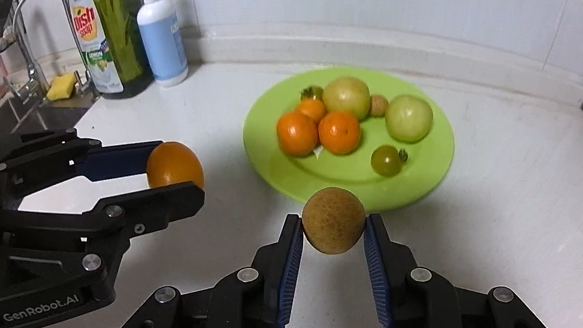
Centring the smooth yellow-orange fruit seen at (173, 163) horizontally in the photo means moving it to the right.
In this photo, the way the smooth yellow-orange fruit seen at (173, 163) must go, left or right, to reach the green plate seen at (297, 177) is right.
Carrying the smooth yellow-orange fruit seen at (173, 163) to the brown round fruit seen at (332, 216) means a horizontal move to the right in the frame.
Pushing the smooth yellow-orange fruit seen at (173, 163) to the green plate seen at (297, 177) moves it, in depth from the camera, farther
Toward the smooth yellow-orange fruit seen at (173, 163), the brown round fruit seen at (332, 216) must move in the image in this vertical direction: up.
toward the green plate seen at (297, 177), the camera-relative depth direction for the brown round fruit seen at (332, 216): farther
